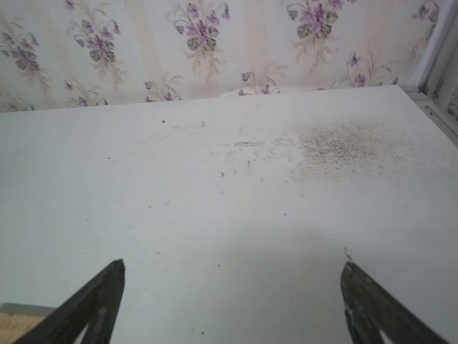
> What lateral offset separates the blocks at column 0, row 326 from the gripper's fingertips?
20.3 centimeters left
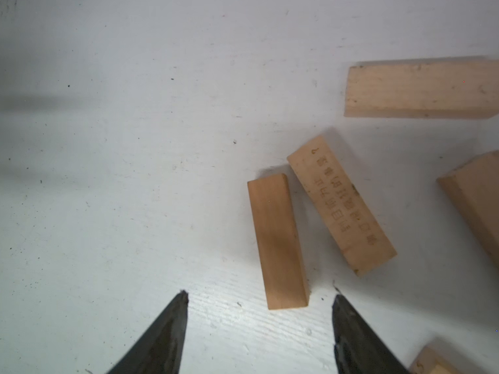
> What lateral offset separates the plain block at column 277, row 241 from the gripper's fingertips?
1.2 centimeters right
